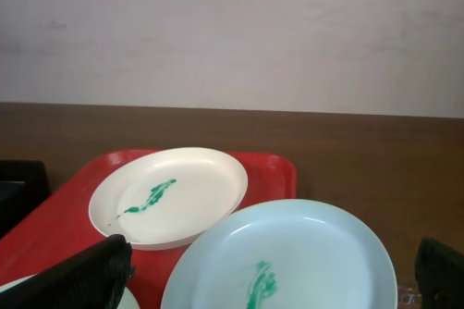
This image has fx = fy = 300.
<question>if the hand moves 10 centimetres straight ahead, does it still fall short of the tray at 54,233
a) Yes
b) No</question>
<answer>a</answer>
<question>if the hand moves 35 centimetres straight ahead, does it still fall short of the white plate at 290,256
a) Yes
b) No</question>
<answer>b</answer>
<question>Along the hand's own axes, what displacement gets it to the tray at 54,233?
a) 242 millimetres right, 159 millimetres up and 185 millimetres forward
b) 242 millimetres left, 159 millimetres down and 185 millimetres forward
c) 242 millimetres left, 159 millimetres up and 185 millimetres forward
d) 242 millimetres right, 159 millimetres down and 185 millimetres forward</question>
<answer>b</answer>
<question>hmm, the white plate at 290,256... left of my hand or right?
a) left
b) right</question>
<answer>b</answer>
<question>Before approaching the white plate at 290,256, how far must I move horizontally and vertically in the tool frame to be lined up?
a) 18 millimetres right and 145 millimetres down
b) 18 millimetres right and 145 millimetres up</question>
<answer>a</answer>
